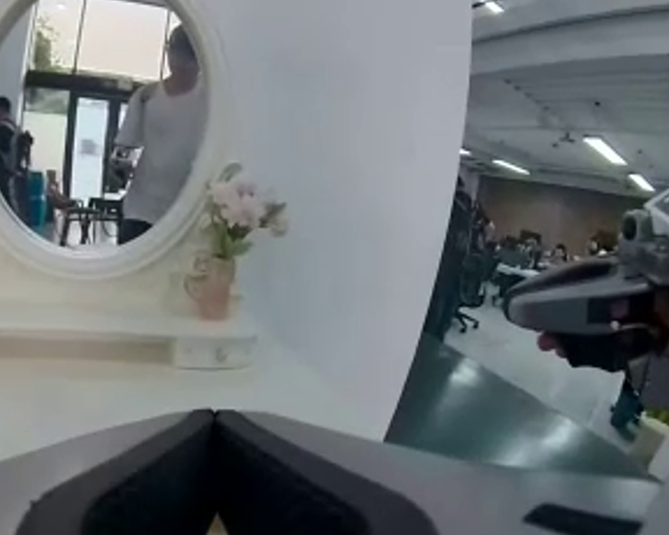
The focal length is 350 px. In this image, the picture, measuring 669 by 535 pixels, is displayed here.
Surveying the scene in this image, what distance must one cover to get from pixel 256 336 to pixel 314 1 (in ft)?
2.501

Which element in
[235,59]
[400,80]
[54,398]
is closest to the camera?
[54,398]

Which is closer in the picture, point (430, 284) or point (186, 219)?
point (186, 219)

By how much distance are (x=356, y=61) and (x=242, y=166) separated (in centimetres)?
41.0

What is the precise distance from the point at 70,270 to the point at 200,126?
0.392 metres

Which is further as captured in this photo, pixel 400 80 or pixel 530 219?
pixel 530 219

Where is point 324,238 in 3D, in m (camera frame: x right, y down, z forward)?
(-0.024, -0.072, 0.892)

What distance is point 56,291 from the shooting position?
53.9cm

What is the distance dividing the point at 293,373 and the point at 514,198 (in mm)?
5647

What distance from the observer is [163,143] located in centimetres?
62.2

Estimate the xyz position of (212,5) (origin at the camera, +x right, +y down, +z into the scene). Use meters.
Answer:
(-0.213, -0.533, 0.572)

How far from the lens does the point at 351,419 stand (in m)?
0.636

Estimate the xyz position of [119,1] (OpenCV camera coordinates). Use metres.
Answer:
(-0.378, -0.524, 0.480)

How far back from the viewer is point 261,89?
27.04 inches

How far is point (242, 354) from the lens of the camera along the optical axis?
68.7cm

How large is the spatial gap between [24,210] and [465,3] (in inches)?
54.87

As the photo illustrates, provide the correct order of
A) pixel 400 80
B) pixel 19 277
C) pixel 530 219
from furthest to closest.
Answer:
1. pixel 530 219
2. pixel 400 80
3. pixel 19 277

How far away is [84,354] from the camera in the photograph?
55.6 centimetres

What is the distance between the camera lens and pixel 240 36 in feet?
2.052

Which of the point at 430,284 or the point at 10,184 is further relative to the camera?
the point at 430,284

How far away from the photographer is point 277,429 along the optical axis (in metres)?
0.100

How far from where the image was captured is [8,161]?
451 mm

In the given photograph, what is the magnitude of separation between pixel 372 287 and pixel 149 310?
62.9 cm
